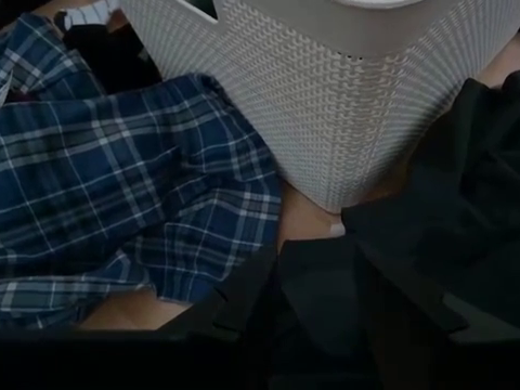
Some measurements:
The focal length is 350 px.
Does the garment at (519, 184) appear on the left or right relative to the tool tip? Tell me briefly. Right, as far as I can tell.
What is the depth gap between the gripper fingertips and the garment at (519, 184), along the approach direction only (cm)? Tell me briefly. Still 11.6 cm.
